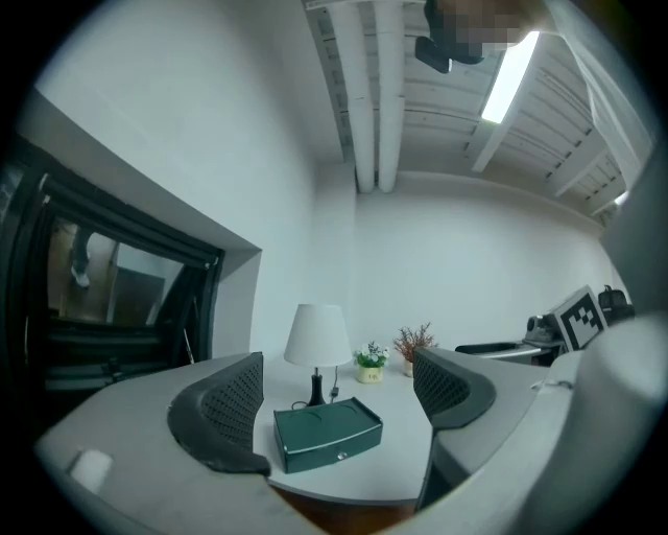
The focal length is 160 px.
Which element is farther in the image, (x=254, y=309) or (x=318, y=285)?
(x=318, y=285)

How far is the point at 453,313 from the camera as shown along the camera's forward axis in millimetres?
1196

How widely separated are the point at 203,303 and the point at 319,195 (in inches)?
52.13

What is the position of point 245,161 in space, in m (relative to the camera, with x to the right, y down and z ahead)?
(-0.400, -0.472, 0.564)

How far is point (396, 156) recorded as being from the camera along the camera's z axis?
3.716 feet

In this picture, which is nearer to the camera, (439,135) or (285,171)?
(285,171)

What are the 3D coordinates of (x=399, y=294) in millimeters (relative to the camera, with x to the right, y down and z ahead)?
(557, 234, 1321)

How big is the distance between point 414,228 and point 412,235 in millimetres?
84

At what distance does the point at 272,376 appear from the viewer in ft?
1.987

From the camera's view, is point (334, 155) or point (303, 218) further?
point (334, 155)

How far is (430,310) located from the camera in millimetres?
1243

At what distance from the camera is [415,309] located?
126.9 centimetres

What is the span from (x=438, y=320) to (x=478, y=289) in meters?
0.512

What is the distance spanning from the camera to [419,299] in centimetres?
128.2

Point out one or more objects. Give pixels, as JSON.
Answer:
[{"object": "green box", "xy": [327, 436]}]

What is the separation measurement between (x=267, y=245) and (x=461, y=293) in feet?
5.313

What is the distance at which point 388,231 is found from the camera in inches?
57.56

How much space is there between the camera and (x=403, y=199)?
1515 mm
